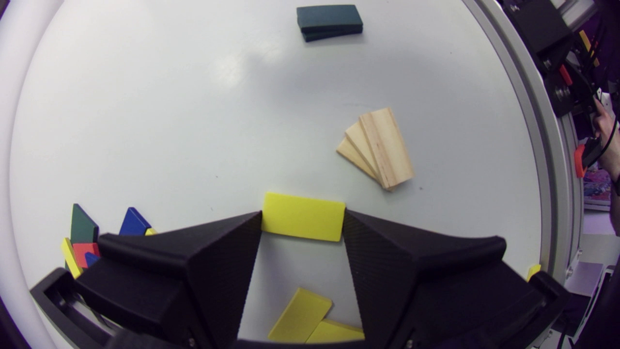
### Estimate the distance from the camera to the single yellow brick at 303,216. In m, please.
Roughly 0.111 metres.

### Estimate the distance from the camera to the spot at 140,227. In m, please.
Roughly 0.109 metres.

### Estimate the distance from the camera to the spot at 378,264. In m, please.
Roughly 0.077 metres.

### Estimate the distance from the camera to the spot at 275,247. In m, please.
Roughly 0.113 metres.

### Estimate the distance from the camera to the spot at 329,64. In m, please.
Roughly 0.129 metres.

